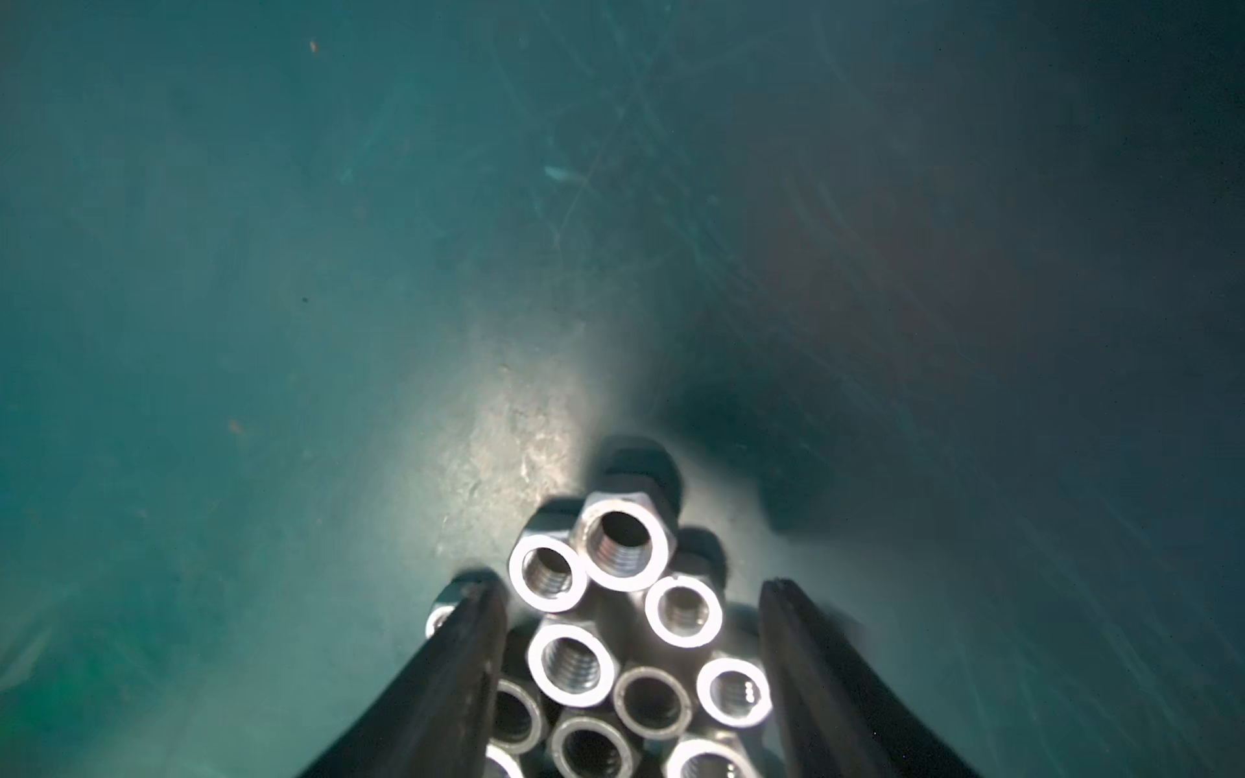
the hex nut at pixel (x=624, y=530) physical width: 0.9 inches.
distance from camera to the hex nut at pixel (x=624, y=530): 4.5 inches.
